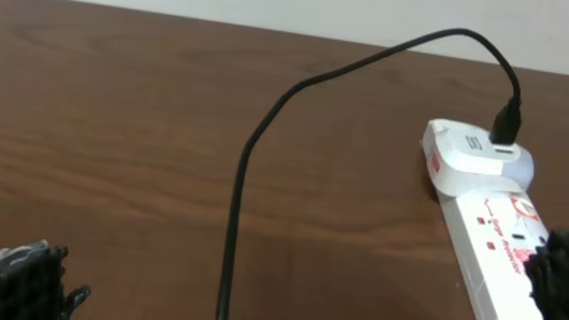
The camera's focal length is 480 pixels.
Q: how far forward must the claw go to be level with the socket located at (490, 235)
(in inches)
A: 6.9 inches
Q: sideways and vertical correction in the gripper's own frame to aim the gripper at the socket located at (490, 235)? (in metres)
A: right by 0.131 metres, down by 0.132 metres
